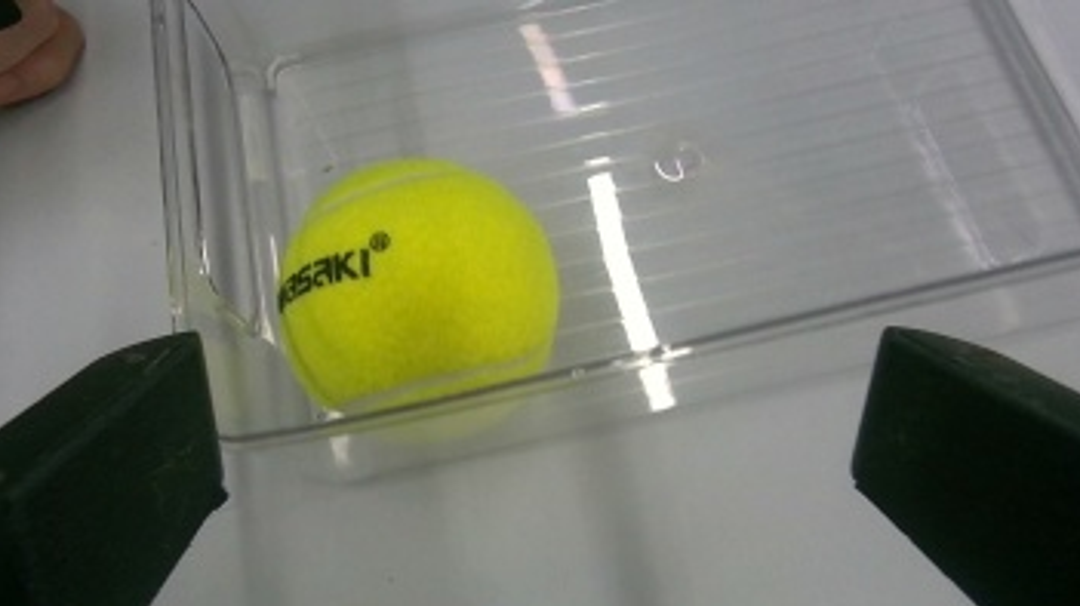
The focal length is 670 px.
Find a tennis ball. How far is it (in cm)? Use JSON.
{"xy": [420, 269], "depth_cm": 13.1}
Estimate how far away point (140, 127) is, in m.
0.23
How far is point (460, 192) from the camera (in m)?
0.14
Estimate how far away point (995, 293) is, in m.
0.20
